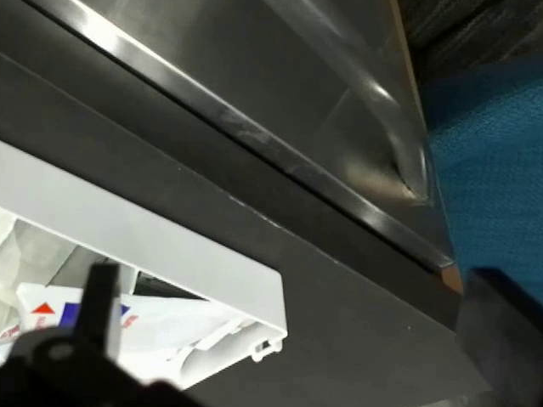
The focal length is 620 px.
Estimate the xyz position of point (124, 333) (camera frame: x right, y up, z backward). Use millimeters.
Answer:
(-79, -70, -328)

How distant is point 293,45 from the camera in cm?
35.7

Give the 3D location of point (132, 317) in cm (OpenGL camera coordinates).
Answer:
(-7.1, -5.8, -31.2)

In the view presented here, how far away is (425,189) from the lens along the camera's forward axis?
1.455 ft

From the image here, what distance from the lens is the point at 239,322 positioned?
35.6cm

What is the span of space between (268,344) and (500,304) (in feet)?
0.755

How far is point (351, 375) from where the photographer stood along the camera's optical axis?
0.480 metres

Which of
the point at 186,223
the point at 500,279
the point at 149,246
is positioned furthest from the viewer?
the point at 186,223

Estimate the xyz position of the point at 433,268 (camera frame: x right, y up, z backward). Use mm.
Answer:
(109, -44, -444)

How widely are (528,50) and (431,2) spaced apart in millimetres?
248

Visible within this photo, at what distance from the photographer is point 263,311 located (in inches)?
13.51

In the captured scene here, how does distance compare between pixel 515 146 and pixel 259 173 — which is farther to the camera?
pixel 515 146

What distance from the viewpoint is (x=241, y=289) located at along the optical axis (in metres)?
0.341

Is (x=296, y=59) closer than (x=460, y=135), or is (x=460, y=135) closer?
(x=296, y=59)

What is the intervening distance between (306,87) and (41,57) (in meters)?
0.163

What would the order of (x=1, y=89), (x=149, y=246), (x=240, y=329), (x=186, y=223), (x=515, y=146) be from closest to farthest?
1. (x=1, y=89)
2. (x=149, y=246)
3. (x=186, y=223)
4. (x=240, y=329)
5. (x=515, y=146)

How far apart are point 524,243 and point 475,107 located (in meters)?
0.524

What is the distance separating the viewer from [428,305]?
16.51 inches

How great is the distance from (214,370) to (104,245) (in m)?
0.133

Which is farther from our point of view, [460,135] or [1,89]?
[460,135]

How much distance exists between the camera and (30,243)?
314 millimetres

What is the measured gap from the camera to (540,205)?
1.081 m

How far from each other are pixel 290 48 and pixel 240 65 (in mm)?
34
